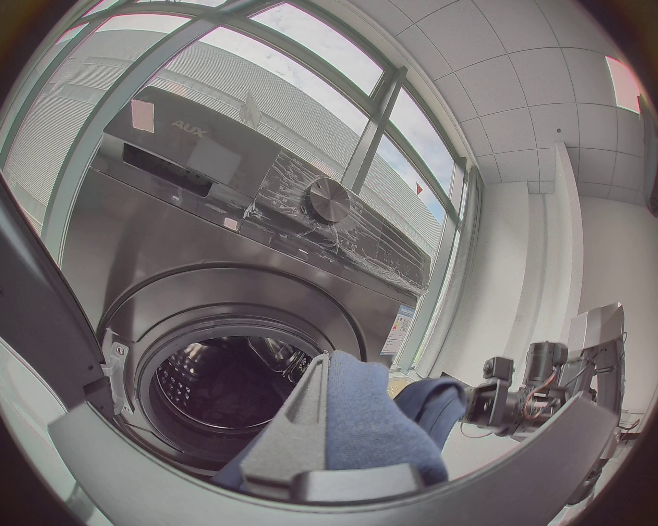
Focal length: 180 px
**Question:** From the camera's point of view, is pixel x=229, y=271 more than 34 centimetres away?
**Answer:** No

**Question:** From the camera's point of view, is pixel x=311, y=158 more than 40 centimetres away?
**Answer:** Yes

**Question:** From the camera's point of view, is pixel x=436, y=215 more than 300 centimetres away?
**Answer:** No

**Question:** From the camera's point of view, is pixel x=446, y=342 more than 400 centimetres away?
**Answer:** No

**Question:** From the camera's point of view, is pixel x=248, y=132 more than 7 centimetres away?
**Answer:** Yes

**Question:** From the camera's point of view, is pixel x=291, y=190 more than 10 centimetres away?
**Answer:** Yes

